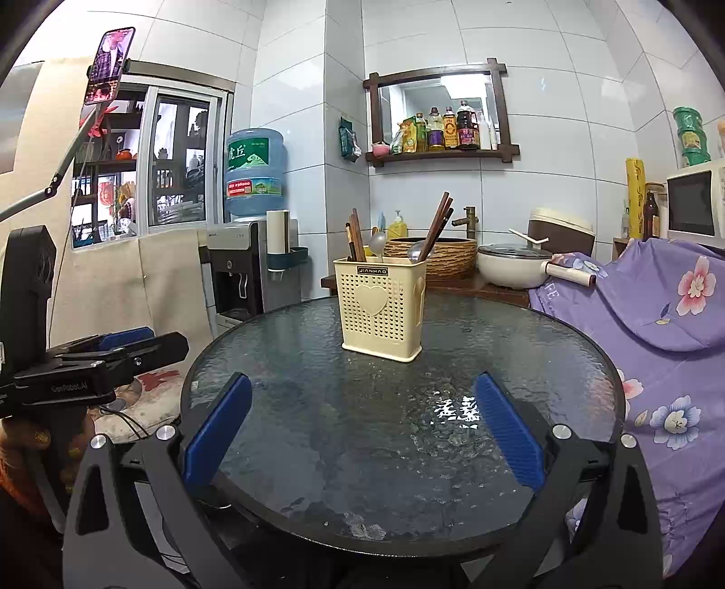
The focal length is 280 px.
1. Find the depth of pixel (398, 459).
23.6 cm
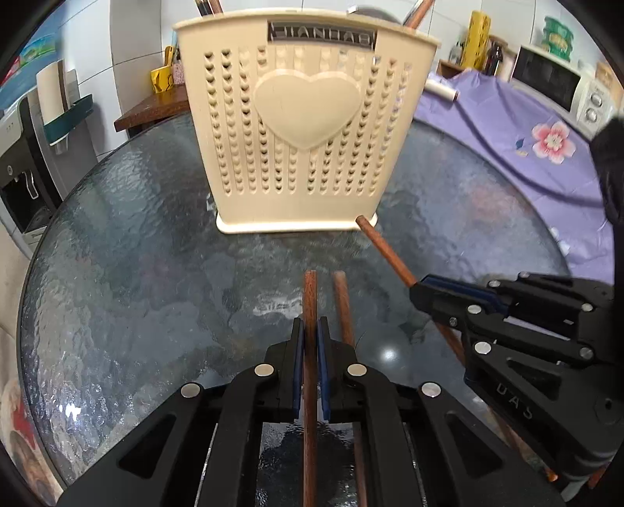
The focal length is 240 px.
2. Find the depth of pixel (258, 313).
14.5 cm
